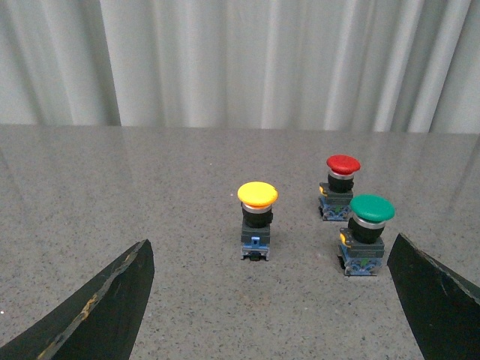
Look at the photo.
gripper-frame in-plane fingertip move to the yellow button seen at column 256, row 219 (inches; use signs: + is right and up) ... [0.3, -4.2]
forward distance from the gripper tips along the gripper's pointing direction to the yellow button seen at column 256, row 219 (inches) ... 6.1
